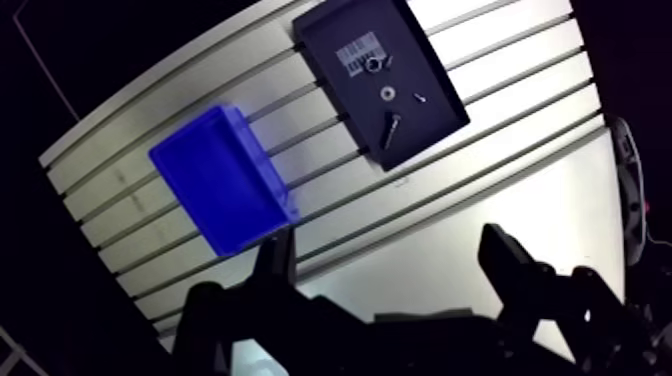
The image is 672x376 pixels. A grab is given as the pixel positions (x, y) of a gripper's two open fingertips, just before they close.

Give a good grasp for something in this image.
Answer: [[179, 210], [214, 190]]

